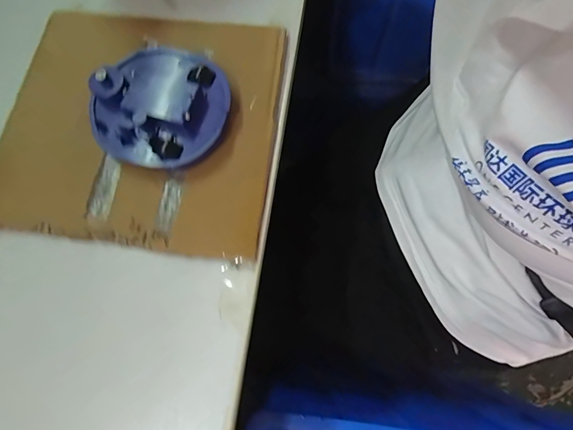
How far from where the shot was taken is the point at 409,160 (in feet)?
1.00

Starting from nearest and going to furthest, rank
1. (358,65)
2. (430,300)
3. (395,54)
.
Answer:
(430,300) → (395,54) → (358,65)

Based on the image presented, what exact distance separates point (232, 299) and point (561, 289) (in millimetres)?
246

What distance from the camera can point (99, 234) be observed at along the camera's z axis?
24.9 cm

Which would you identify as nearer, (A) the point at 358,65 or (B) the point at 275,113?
(B) the point at 275,113

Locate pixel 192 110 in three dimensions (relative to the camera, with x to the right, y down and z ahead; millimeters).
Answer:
(-72, -80, 250)

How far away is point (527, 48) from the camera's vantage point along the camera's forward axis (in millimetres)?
176

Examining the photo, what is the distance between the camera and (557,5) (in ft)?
0.41

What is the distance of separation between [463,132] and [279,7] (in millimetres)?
217

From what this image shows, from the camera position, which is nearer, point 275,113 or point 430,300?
point 275,113

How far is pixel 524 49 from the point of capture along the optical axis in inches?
6.99

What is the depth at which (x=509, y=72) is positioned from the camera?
19.0 centimetres

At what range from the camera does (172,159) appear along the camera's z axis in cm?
25.1

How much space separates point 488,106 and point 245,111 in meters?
0.18

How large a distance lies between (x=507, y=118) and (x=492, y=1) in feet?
0.27

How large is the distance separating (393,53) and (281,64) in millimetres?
442

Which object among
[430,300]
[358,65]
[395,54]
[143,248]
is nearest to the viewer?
[143,248]

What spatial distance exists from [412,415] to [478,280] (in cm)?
18.4

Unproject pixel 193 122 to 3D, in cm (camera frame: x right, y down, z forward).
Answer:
(-7.1, -7.1, 25.1)

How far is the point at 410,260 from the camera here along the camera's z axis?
1.053 ft

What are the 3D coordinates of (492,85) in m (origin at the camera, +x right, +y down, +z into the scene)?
(0.128, -0.080, 0.203)

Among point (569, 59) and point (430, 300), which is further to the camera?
point (430, 300)

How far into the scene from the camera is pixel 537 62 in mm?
167
